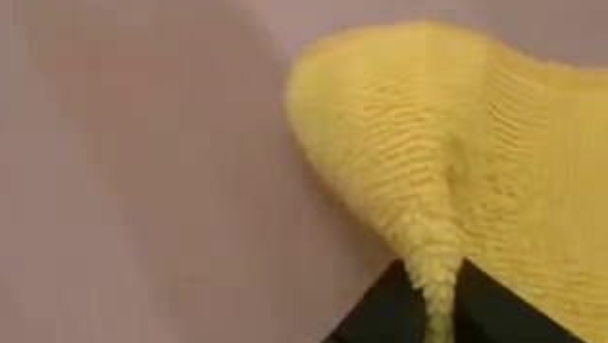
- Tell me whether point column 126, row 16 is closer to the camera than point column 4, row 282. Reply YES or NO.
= NO
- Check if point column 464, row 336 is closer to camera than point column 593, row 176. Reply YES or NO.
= YES
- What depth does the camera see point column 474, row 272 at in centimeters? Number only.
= 9.6
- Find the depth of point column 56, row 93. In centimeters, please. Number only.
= 15.0
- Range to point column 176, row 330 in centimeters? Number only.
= 11.8
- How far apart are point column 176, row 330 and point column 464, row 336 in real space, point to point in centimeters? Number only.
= 5.8
